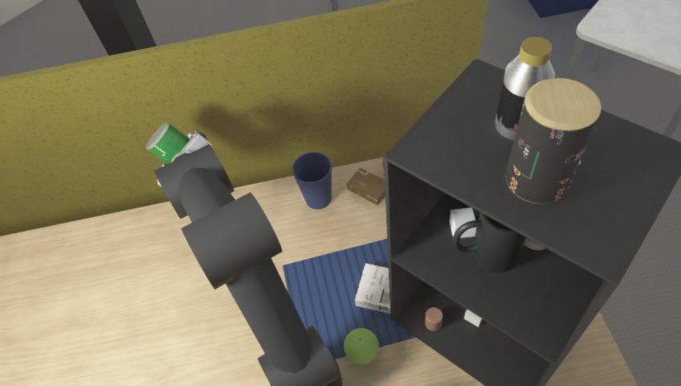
Operator: Camera-wise, the box at (374,289) or the can at (551,139), which is closer?
Robot: The can
Operator: What depth would a depth sensor at the camera report for the bottle at (520,81)? No need to be exact.
Robot: 556 millimetres
Operator: What's the camera depth reading for pixel (277,258)? No need to be exact.
Robot: 1119 millimetres
Operator: Okay, pixel (440,77) versus pixel (559,242): which one's closer to the camera?
Robot: Pixel (559,242)
Operator: What is the depth value of pixel (376,350)? No need to be exact.
Robot: 945 millimetres
